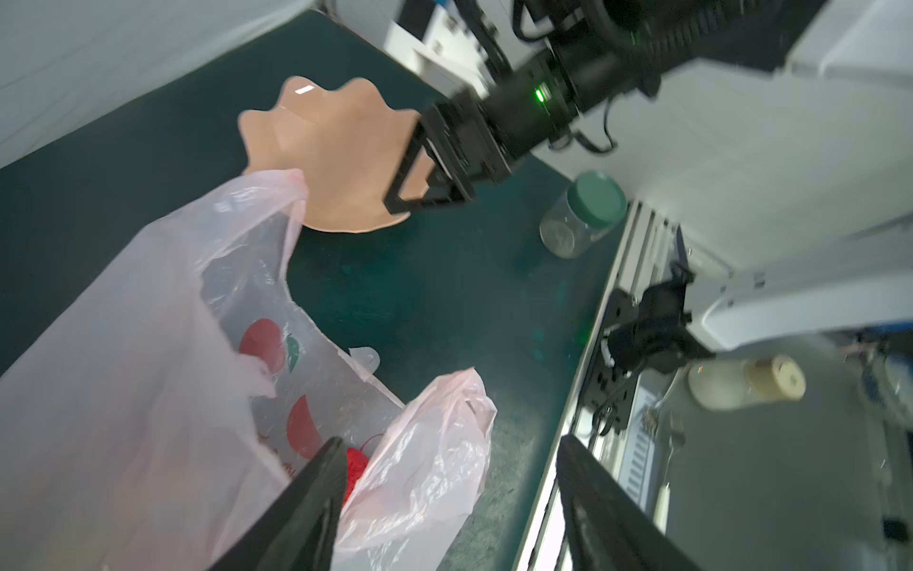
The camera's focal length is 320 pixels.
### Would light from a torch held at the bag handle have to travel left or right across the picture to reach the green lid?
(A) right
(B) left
A

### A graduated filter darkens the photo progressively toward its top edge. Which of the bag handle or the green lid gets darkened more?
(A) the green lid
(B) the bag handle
A

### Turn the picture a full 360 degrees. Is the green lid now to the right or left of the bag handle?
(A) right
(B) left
A

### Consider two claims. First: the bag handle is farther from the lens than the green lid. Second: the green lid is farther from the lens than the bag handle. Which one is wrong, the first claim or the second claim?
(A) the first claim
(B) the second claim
A

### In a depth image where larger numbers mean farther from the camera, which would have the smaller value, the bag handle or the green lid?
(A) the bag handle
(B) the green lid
A

